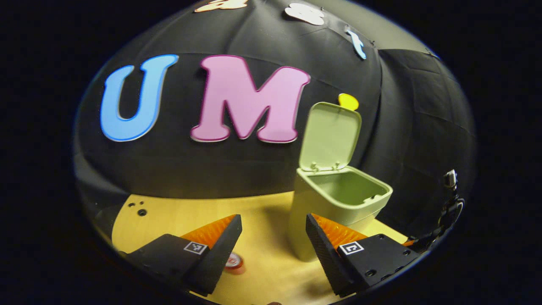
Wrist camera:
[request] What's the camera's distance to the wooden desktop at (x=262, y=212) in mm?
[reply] 504 mm.
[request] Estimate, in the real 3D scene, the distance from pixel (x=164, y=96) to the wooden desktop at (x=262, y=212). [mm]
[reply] 575 mm.
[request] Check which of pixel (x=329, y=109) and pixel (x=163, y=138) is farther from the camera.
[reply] Pixel (x=163, y=138).
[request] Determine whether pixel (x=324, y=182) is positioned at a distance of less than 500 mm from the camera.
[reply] Yes.
